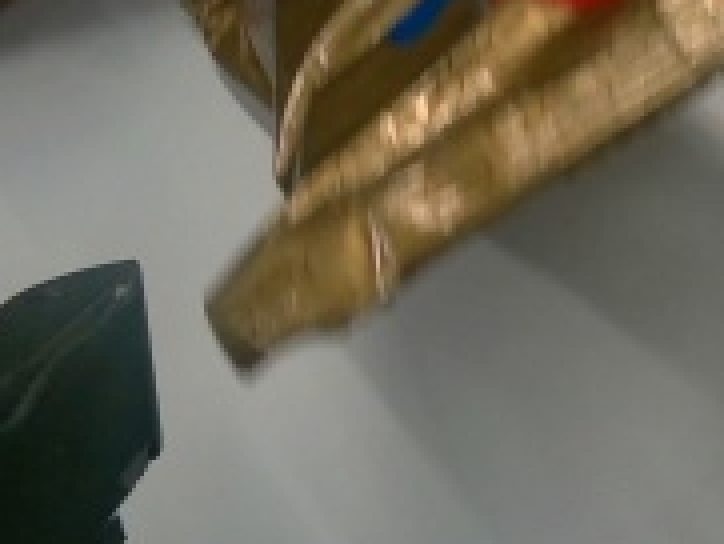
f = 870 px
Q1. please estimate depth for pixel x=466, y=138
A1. 0.093 m

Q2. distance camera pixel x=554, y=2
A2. 0.096 m

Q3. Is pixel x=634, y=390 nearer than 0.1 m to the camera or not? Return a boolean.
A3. False

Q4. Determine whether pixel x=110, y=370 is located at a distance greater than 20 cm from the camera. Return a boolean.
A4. False

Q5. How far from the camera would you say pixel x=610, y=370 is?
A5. 0.152 m

